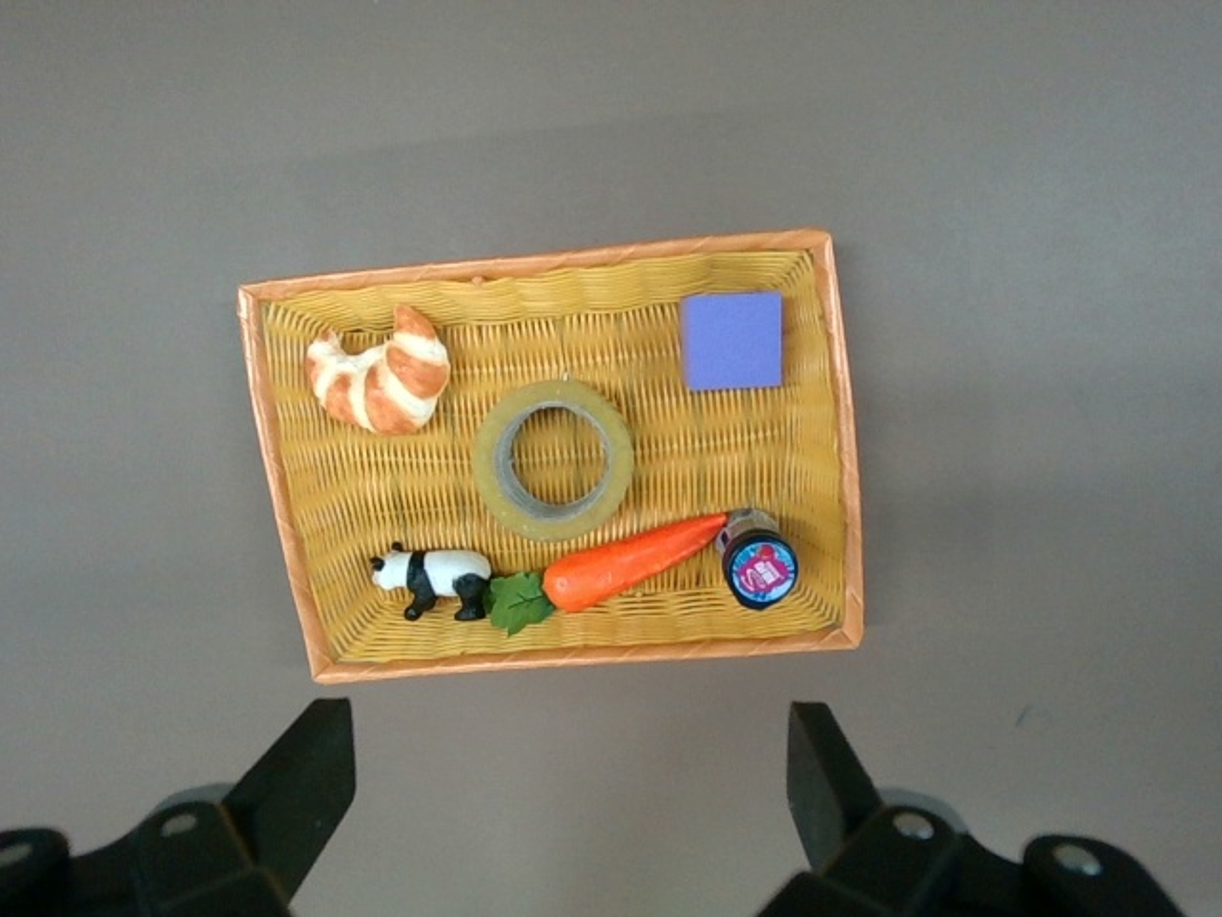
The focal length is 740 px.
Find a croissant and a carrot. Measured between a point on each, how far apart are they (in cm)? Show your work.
Croissant: pixel (384, 390), depth ≈ 50.5 cm
Carrot: pixel (592, 574), depth ≈ 53.5 cm
Gap across the image ≈ 19.1 cm
Depth gap = 53.5 - 50.5 = 3.0 cm
Straight-line distance = √(gap across the image² + depth gap²) = √(19.1² + 3.0²) = 19.3 cm
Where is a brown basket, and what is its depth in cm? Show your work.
Location: (592, 316)
Edge pixels: (271, 490), (853, 434)
Size in the image = √((853 - 271)² + (490 - 434)²) = 585 px
Real size ≈ 39.4 cm
Depth = focal length × real size / size in the image = 740 × 39.4 / 585 = 49.8 cm
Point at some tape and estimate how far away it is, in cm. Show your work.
Location: (520, 511)
Edge pixels: (474, 460), (632, 460)
Size in the image = 632 - 474 = 158 px
Real size ≈ 10.9 cm
Depth = focal length × real size / size in the image = 740 × 10.9 / 158 = 51.1 cm
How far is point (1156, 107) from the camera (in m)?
0.509
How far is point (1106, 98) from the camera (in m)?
0.509
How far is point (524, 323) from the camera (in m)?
0.543
